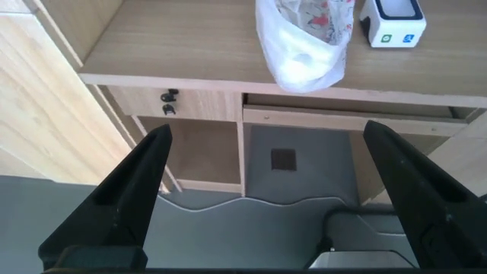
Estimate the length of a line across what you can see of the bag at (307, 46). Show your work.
Actual span: about 13.8 cm
Edge pixels: (262, 46), (347, 46)
Apparent span = 347 - 262 = 85 px
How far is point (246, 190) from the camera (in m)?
1.128
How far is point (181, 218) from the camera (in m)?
1.064
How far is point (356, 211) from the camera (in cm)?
107.5
